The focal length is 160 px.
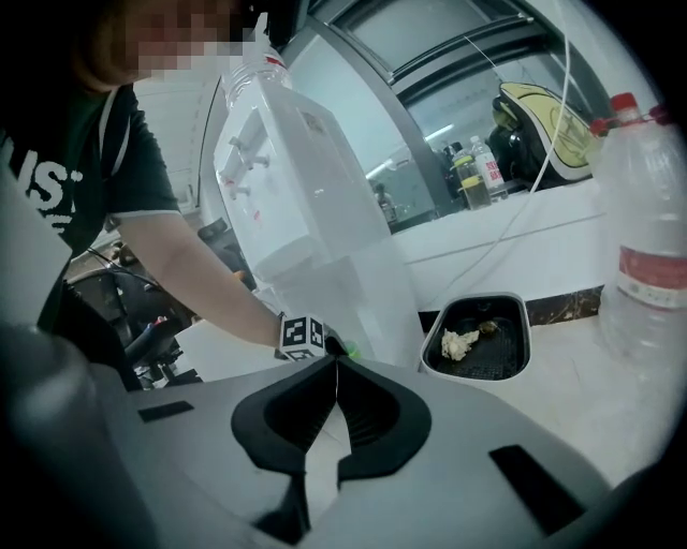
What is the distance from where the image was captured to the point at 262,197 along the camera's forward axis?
1.047 ft

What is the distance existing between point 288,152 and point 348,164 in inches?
7.35

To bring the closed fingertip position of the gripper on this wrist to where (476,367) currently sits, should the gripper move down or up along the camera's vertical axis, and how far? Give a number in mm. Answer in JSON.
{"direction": "down", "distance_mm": 113}

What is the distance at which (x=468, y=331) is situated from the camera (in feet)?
0.99

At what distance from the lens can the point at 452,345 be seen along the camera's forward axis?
262mm

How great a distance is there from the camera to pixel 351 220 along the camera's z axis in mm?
302

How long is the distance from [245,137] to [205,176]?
297.5cm

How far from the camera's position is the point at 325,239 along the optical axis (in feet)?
0.77

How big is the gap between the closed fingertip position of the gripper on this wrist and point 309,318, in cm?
18.6

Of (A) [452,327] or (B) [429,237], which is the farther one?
(B) [429,237]

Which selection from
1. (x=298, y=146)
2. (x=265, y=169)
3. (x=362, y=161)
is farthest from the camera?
(x=362, y=161)

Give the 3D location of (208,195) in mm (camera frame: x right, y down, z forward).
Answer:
(-2116, -1265, 1961)

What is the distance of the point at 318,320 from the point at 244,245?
28.9 cm

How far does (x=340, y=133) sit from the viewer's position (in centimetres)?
36.9

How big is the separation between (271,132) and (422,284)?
54.3 cm

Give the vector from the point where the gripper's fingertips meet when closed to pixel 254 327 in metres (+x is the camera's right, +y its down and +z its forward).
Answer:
(-0.158, 0.044, 0.168)

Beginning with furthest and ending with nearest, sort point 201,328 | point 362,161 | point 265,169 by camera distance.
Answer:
point 362,161 → point 201,328 → point 265,169

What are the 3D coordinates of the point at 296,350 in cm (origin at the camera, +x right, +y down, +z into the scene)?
(-7.8, 12.5, 25.3)

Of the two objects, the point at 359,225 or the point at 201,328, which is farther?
the point at 201,328

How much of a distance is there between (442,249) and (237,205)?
22.94 inches

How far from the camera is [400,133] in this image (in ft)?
1.81

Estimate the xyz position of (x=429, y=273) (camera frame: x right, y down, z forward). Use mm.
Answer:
(267, -6, 468)

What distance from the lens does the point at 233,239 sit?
1330 mm

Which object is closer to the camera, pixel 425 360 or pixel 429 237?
pixel 425 360

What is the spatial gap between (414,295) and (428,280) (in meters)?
0.07

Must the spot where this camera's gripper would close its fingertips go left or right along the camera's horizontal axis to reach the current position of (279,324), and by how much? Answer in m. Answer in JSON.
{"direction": "left", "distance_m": 0.119}

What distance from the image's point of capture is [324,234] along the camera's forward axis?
0.23 meters
